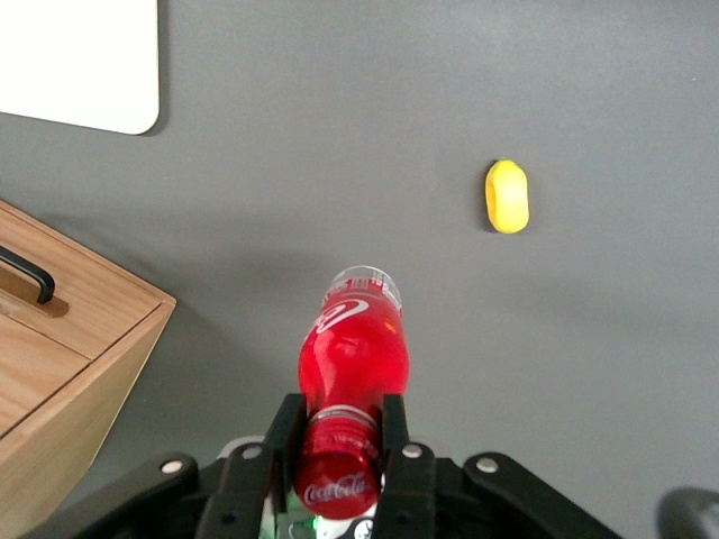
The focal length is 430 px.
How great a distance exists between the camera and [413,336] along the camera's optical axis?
60.4cm

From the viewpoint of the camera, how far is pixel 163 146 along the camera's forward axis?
0.520 metres

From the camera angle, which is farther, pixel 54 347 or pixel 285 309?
pixel 285 309

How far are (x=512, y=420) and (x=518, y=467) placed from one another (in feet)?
2.003

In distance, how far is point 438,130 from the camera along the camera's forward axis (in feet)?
1.651

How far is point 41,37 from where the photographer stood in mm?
478

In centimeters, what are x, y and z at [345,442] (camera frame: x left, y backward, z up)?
(0.6, -13.0, -5.2)

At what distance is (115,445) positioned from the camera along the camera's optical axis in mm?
695

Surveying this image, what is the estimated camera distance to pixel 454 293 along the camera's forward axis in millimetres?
579

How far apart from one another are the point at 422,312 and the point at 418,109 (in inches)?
10.28

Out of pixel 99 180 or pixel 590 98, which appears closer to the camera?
pixel 590 98

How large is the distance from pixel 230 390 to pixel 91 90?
433 millimetres

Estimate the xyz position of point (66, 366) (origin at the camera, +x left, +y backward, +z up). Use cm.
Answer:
(28.7, -41.3, -9.3)

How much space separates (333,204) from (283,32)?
0.199 m

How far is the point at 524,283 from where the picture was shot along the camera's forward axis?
1.872ft

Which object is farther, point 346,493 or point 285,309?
point 285,309

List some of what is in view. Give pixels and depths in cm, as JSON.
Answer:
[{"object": "bottle", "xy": [351, 371], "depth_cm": 17.1}]

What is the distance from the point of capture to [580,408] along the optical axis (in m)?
0.641
